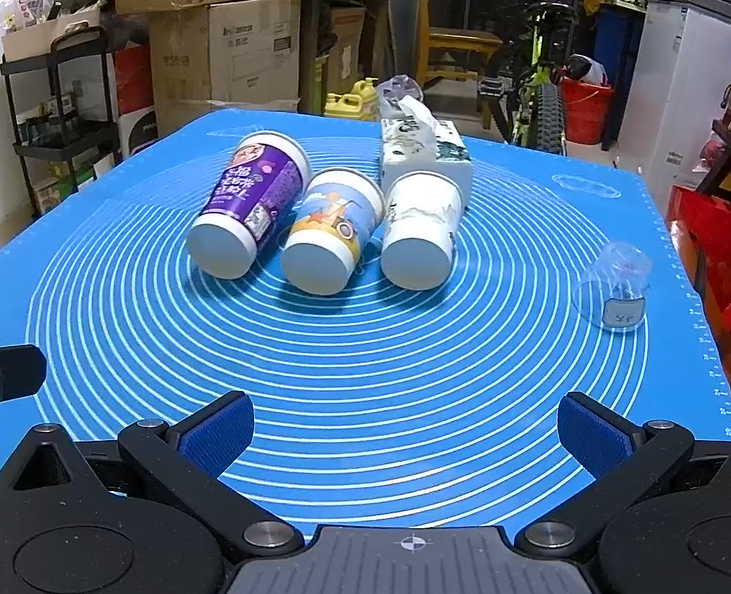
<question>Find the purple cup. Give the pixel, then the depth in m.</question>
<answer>[252, 211], 0.355 metres</answer>
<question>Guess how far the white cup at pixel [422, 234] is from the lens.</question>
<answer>0.335 metres</answer>
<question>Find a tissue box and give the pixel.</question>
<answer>[419, 150]</answer>
